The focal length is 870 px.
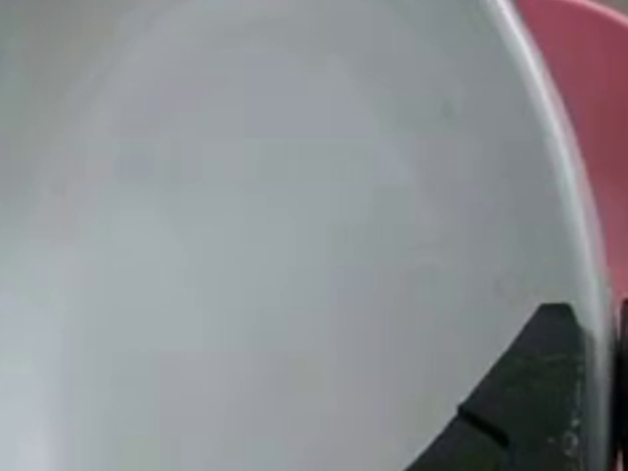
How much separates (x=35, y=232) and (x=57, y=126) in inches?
0.98

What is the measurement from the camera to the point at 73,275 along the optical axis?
20.5 centimetres

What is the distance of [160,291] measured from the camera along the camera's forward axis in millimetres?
189

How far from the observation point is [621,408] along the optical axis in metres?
0.088

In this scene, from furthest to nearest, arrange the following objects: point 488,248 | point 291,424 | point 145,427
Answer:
point 145,427, point 291,424, point 488,248

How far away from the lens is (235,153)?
0.169m

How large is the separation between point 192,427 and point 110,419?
23 mm

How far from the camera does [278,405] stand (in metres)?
0.168

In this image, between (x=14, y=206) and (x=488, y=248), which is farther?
(x=14, y=206)

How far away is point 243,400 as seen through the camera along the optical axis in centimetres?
17.4

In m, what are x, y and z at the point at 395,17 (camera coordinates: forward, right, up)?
(0.133, 0.013, 0.034)

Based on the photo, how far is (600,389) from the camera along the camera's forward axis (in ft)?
0.286

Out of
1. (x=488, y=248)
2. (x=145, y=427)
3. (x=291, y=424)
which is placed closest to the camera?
(x=488, y=248)

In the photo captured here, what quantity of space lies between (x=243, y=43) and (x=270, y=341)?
0.055 metres

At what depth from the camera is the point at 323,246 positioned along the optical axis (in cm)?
15.6

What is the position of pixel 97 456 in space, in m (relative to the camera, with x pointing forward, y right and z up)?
(0.197, -0.043, -0.046)

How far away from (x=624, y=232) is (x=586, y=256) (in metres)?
0.101

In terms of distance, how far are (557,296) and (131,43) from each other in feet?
0.352

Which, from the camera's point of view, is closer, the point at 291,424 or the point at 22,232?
the point at 291,424

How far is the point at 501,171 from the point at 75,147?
11.0cm

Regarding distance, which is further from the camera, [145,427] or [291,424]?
[145,427]

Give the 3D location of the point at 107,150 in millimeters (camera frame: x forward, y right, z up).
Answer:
(194, -42, 18)

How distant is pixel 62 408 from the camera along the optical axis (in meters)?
0.204
